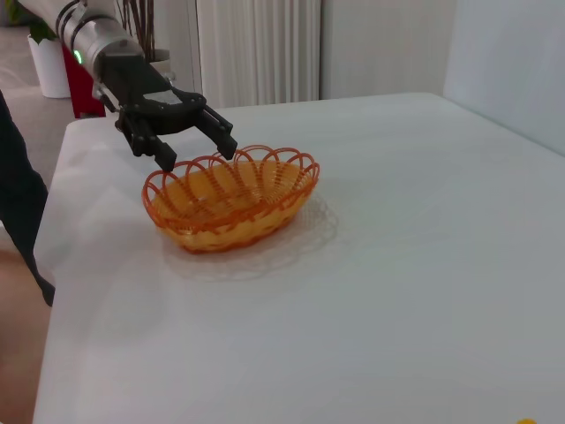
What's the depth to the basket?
0.546 m

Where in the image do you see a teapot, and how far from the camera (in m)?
I can't tell, because I don't see any teapot.

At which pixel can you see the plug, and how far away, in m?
I can't find the plug in this picture.

